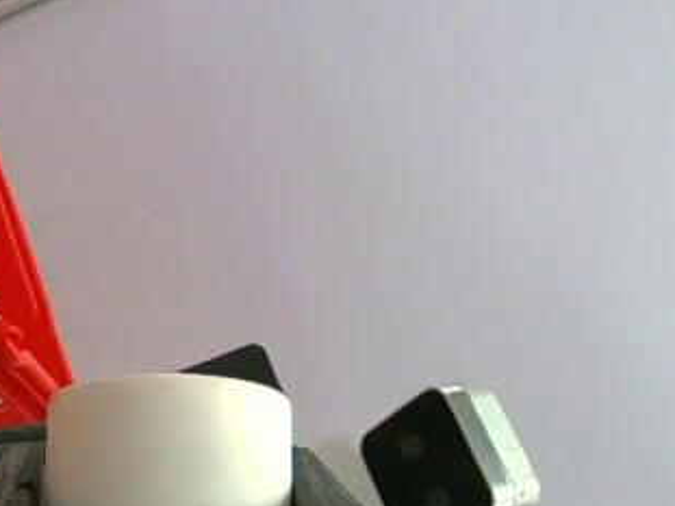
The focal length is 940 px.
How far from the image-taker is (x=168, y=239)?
2.969ft

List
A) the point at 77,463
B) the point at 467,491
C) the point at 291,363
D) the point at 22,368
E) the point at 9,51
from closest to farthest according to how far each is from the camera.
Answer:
the point at 77,463 < the point at 467,491 < the point at 22,368 < the point at 291,363 < the point at 9,51

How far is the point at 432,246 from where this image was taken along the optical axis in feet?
3.01

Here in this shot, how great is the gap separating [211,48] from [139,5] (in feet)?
0.29

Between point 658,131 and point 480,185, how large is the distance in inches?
6.82

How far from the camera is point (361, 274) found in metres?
0.91

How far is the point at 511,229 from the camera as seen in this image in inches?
36.50

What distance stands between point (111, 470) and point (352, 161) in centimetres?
83.7

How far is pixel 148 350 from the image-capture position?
2.878ft

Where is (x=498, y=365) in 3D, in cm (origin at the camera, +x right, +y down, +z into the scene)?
(14.4, 10.6, 89.5)

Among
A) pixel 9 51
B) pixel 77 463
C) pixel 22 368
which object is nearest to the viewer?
pixel 77 463

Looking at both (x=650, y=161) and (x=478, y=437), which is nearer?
(x=478, y=437)

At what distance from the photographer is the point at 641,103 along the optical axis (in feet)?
3.17

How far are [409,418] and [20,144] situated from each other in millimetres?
726

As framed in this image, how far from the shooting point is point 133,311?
885mm

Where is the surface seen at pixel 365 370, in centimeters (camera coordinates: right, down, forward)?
(2.4, 11.0, 88.6)

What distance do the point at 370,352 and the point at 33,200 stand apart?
0.36m

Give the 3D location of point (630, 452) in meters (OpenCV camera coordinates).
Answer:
(0.259, 0.182, 0.884)

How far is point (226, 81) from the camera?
3.105 feet

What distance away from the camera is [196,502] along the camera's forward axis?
0.11 metres

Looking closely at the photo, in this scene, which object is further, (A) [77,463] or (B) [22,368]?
(B) [22,368]

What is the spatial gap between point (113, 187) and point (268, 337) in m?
0.21
